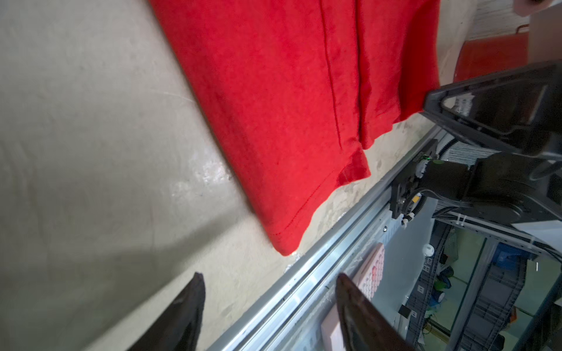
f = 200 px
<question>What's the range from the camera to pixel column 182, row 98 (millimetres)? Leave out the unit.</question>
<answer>86</answer>
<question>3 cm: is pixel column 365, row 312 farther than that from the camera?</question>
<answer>Yes.</answer>
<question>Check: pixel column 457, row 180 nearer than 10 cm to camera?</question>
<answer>No.</answer>
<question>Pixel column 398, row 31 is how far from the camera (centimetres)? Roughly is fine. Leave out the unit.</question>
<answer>18</answer>
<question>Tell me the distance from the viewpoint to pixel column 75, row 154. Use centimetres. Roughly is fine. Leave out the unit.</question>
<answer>7</answer>
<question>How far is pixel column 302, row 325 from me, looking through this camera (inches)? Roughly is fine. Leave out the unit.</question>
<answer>8</answer>
